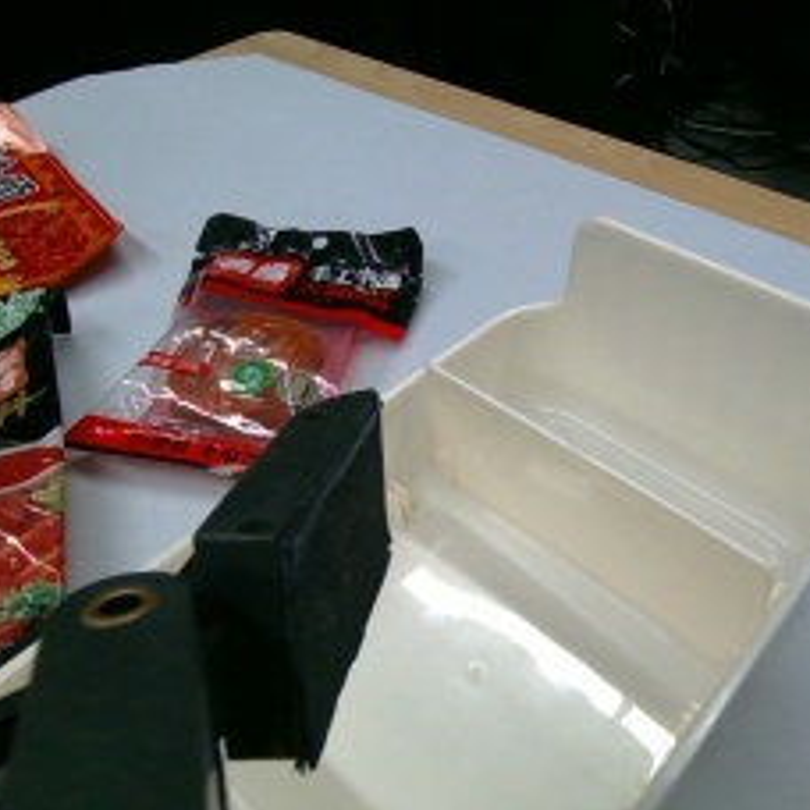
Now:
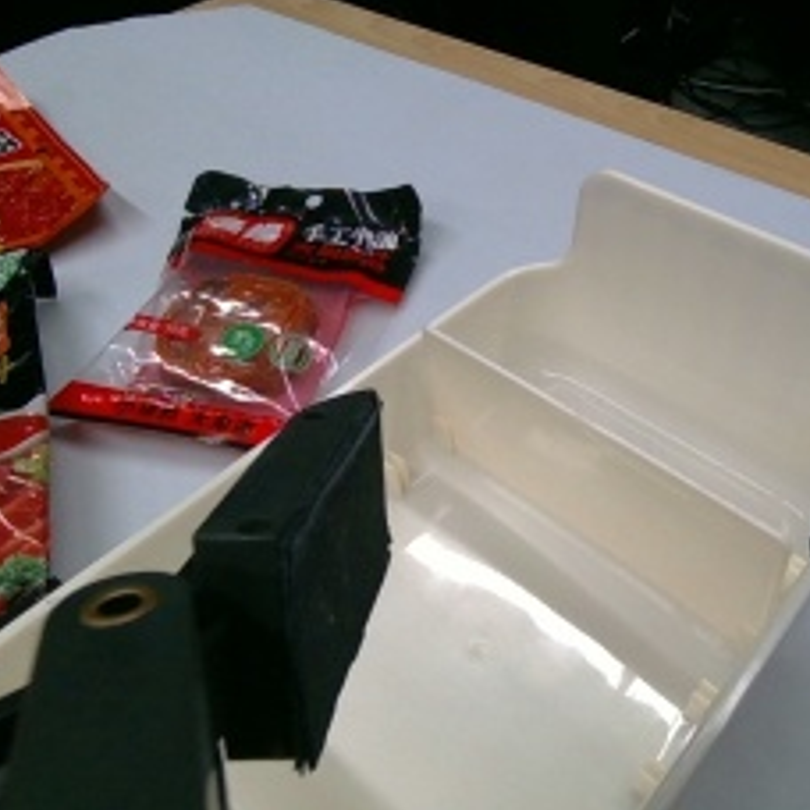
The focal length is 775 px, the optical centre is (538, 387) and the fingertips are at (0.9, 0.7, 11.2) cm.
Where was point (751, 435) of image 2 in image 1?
[738, 467]
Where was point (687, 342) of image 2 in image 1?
[676, 379]
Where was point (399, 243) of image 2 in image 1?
[402, 283]
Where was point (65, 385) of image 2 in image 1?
[80, 418]
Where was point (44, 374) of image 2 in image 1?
[60, 408]
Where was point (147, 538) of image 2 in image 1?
[160, 563]
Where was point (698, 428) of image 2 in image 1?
[688, 461]
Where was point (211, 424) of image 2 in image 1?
[220, 456]
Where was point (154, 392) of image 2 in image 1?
[165, 425]
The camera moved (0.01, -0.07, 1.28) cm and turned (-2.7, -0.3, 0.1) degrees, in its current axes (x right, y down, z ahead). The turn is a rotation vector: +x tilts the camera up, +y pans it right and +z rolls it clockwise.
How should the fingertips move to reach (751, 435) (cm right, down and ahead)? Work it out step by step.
Match in image 1: (738, 467)
Lens distortion: small
Corrected for the turn = (738, 467) rotated by (2.7, 0.3, -0.1) degrees = (742, 430)
Shift in x = 742 − 751 = -9 px, too small to triangulate
Depth by eye ≈ 25.7 cm
Right of the camera = (x − centre x) × depth ÷ focal length = (751 − 538) × 25.7 ÷ 775 = 7.1 cm
Down from the camera = (y − centre y) × depth ÷ focal length = (435 − 387) × 25.7 ÷ 775 = 1.6 cm
Offset = (right, down, depth) − fingertips = (7.1, 1.6, 25.7) − (0.9, 0.7, 11.2) = (6.2, 0.9, 14.5) cm
Would closing now pinch that exact spot? no
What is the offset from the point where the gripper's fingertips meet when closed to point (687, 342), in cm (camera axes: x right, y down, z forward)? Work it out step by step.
Match in image 1: (676, 379)
Lens distortion: small
Corrected for the turn = (676, 379) rotated by (2.7, 0.3, -0.1) degrees = (680, 342)
Shift in x = 680 − 687 = -7 px, too small to triangulate
Depth by eye ≈ 25.8 cm
Right of the camera = (x − centre x) × depth ÷ focal length = (687 − 538) × 25.8 ÷ 775 = 5.0 cm
Down from the camera = (y − centre y) × depth ÷ focal length = (342 − 387) × 25.8 ÷ 775 = -1.5 cm
Offset = (right, down, depth) − fingertips = (5.0, -1.5, 25.8) − (0.9, 0.7, 11.2) = (4.1, -2.2, 14.6) cm
Would closing now pinch that exact spot? no
